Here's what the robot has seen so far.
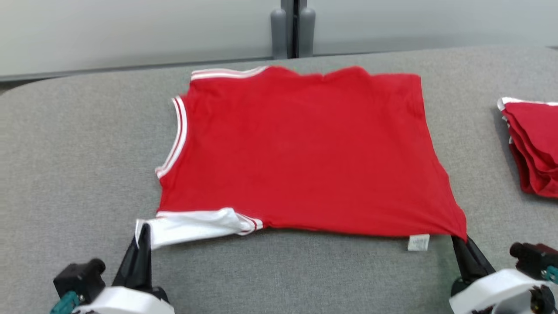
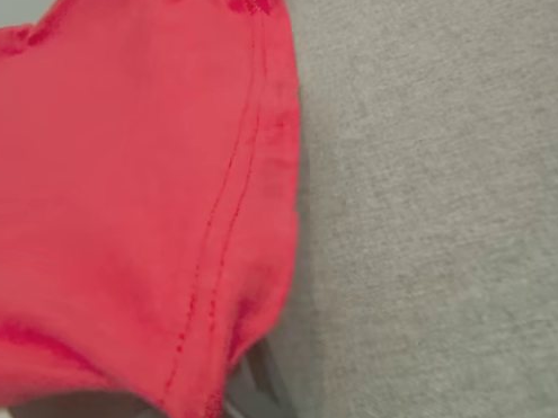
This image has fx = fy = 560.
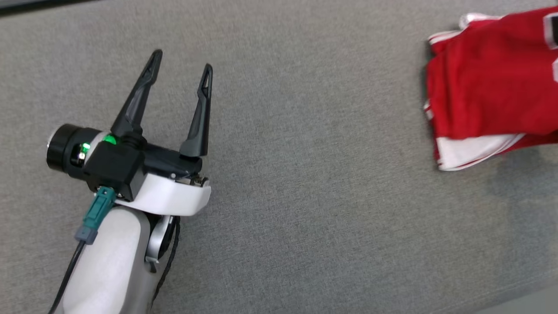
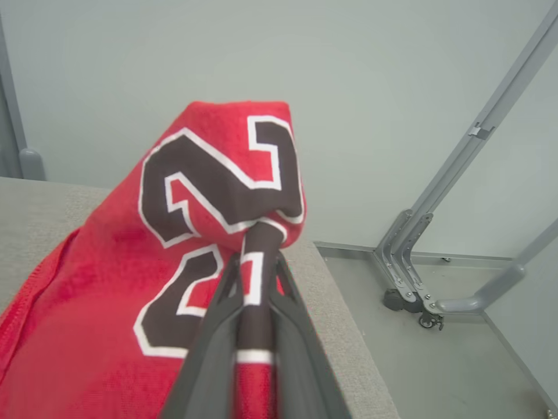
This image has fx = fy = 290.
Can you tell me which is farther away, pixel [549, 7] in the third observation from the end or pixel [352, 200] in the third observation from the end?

It would be pixel [549, 7] in the third observation from the end.

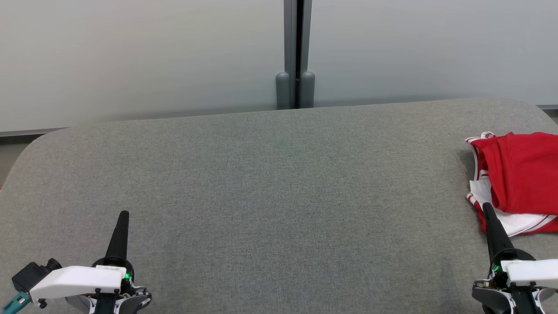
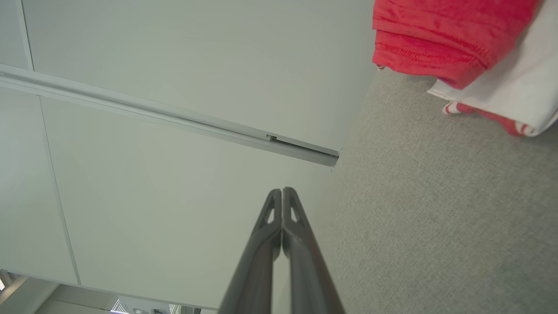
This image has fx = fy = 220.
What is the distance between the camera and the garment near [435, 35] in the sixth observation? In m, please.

Somewhere near 0.143 m.

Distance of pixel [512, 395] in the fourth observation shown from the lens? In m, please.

Pixel [512, 395] in the fourth observation shown sits about 0.819 m away.

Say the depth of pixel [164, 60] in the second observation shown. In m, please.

I'd estimate 0.215 m.

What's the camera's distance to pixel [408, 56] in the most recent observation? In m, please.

Looks like 0.164 m.

